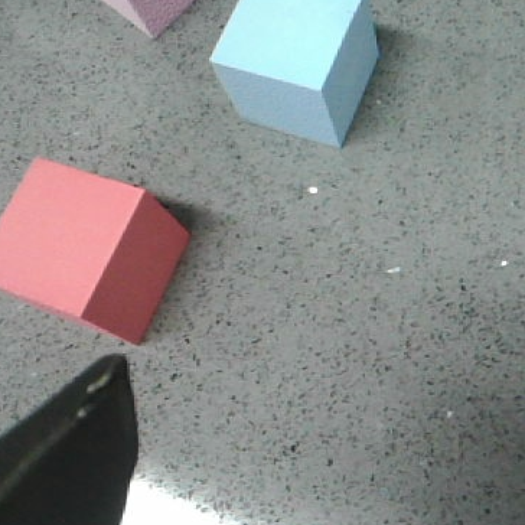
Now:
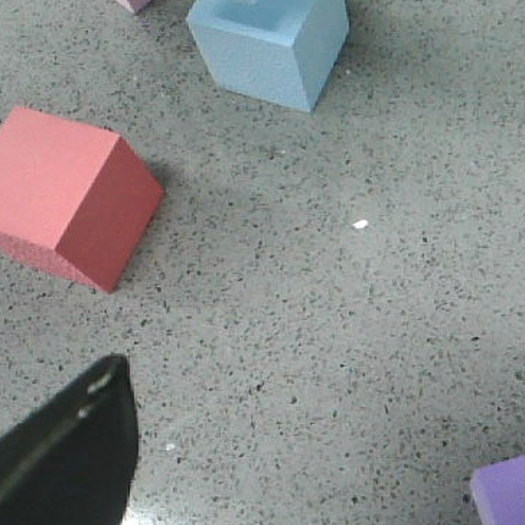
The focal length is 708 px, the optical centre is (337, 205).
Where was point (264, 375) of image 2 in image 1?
[299, 435]
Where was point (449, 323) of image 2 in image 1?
[490, 381]
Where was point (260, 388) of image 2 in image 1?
[294, 449]
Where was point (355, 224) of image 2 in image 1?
[390, 270]
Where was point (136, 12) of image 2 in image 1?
[155, 37]
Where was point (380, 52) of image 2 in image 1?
[411, 80]
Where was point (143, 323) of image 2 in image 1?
[173, 378]
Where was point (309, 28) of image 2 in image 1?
[338, 66]
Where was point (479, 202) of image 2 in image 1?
[520, 247]
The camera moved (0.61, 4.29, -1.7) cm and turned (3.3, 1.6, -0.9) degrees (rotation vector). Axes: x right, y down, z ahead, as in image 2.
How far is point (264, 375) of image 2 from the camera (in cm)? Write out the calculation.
Match in image 1: (299, 435)
Lens distortion: small
With the camera's turn undone = (299, 435) rotated by (-3.3, -1.6, 0.9) degrees = (274, 481)
Parallax in y = 481 - 375 = 106 px
Pixels from centre = 481 - 205 = 276 px
Depth = (focal length * move down - pixels from centre * move ahead) / parallax = (708 * 4.29 - 276 * (-1.7)) / 106 = (3037.32 - (-469.2)) / 106 = 3506.52 / 106 = 33.1 cm
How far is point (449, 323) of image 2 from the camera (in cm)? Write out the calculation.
Match in image 1: (490, 381)
Lens distortion: small
With the camera's turn undone = (490, 381) rotated by (-3.3, -1.6, 0.9) degrees = (469, 426)
Parallax in y = 426 - 323 = 103 px
Pixels from centre = 426 - 205 = 221 px
Depth = (focal length * move down - pixels from centre * move ahead) / parallax = (708 * 4.29 - 221 * (-1.7)) / 103 = (3037.32 - (-375.7)) / 103 = 3413.02 / 103 = 33.1 cm
